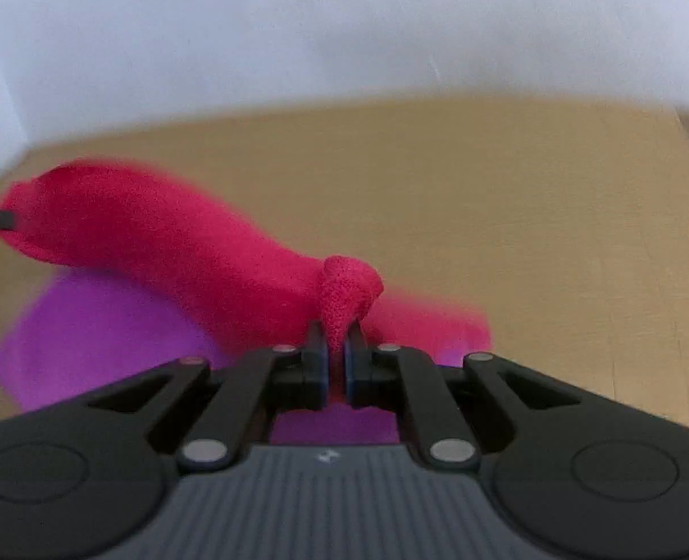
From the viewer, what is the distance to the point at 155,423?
0.219 ft

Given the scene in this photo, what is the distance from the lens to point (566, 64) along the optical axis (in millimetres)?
487

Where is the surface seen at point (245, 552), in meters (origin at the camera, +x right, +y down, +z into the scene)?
(-0.012, 0.033, 0.043)

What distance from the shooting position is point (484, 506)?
0.165 feet

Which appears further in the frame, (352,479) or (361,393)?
(361,393)

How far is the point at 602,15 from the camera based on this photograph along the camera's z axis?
414 mm

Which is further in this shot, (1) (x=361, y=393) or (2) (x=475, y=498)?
(1) (x=361, y=393)

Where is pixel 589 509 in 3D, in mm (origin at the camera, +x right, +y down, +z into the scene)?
(35, 33, 46)

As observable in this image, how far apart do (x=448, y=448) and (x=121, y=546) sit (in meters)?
0.050

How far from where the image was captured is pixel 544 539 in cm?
4.3

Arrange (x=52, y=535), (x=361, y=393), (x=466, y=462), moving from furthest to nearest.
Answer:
(x=361, y=393), (x=466, y=462), (x=52, y=535)

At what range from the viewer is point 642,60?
1.398ft

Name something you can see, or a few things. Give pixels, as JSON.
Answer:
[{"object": "purple cloth", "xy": [95, 331]}]

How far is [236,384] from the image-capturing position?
0.086 m

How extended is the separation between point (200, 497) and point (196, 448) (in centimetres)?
1.1

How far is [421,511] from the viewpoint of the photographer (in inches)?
1.99
